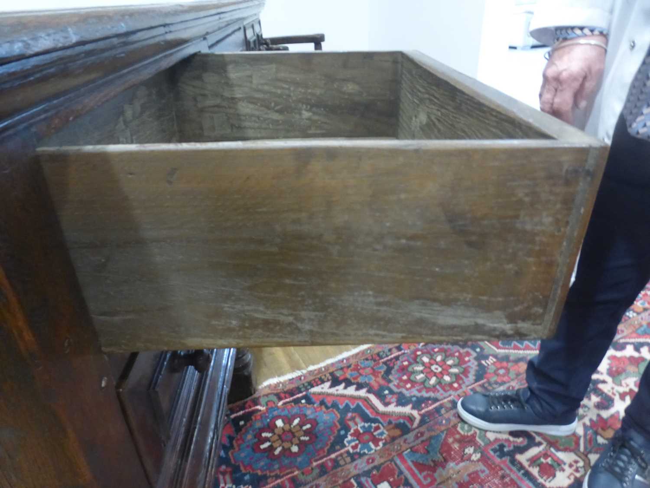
Q: Work out how far the black leather sneaker near (510,414) is from the camera's viewpoint. [metres] Use a full sentence.
A: The depth at the black leather sneaker near (510,414) is 1.53 meters.
Q: Work out how far the white shoe sole near (516,427) is from the camera's viewpoint. [metres] Use a full sentence.
A: The depth at the white shoe sole near (516,427) is 1.53 meters.
Q: What's the as-the-crow-flies distance from the black leather sneaker near (510,414) to the white shoe sole near (516,427), in metres? Use a full sentence.
A: The white shoe sole near (516,427) lies at a distance from the black leather sneaker near (510,414) of about 0.03 meters.
Q: Before the grasp: does the black leather sneaker near (510,414) fit within a 0.22 meters grip aperture?
A: Yes
Q: Estimate the actual length of the black leather sneaker near (510,414). [metres] Use a full sentence.
A: From one end to the other, the black leather sneaker near (510,414) is roughly 0.28 meters.
Q: How far does the white shoe sole near (516,427) extend at its longest, in metres? Use a full sentence.
A: A ruler laid along the white shoe sole near (516,427) would read about 0.26 meters.
